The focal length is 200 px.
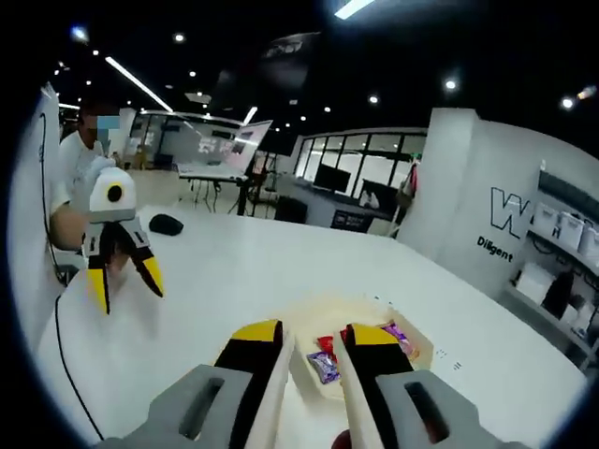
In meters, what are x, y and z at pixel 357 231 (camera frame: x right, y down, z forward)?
(0.575, -0.033, 2.447)

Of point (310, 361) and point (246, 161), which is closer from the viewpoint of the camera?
point (310, 361)

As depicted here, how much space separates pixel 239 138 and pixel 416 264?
3.254 ft

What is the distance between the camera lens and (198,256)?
0.351 m

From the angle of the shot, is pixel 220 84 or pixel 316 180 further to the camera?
pixel 316 180

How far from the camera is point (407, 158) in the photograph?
3477 millimetres

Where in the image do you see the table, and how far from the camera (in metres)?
(234, 271), 0.347 metres

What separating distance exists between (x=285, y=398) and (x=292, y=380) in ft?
0.089

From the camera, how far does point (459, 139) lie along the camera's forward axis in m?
1.905

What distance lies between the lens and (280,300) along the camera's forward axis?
310 mm

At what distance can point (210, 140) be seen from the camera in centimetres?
431.5

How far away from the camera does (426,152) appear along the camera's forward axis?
7.800 ft

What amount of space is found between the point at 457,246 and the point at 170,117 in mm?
6689

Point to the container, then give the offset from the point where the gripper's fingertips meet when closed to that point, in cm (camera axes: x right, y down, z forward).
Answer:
(421,351), offset (15.0, 11.7, 9.3)

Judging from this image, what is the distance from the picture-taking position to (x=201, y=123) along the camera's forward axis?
13.339 feet

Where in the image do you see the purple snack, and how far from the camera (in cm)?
[325, 367], 18.4 cm

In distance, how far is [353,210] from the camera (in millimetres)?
2327

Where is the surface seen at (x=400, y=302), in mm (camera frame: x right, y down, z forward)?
(201, 155, 399)

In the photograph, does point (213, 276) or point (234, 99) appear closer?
point (213, 276)

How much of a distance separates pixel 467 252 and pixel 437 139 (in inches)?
63.72
